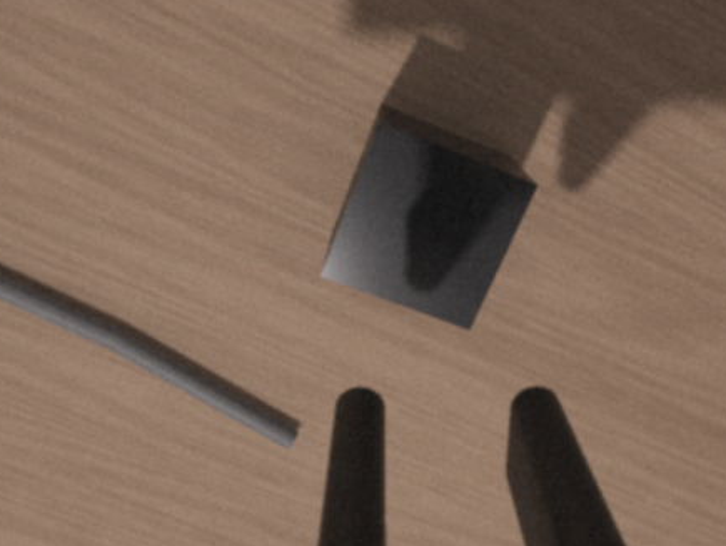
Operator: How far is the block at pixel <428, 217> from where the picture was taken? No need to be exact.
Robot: 14 cm
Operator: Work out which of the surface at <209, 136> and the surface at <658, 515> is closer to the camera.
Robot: the surface at <209, 136>
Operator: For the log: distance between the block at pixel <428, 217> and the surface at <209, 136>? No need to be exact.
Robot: 6 cm
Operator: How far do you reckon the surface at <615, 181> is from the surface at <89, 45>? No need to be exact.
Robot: 13 cm
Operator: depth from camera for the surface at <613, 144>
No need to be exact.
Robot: 17 cm
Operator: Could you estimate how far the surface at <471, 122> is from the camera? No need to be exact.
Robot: 17 cm
